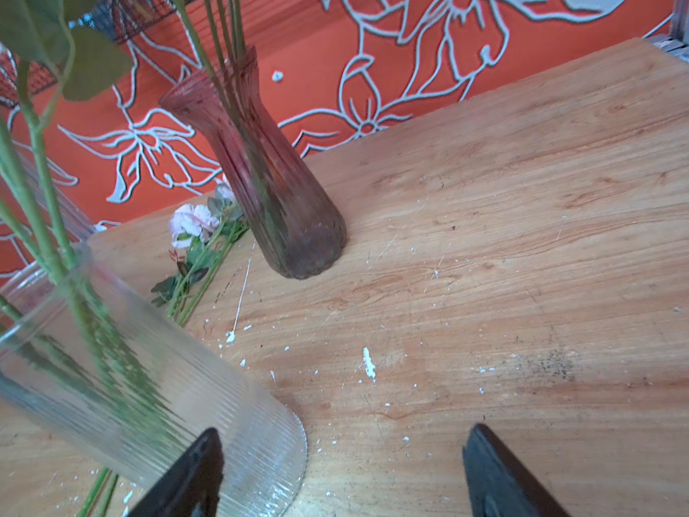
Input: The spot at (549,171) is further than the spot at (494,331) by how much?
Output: Roughly 91 millimeters.
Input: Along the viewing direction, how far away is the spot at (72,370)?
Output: Roughly 149 millimeters.
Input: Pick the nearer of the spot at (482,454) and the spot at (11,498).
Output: The spot at (482,454).
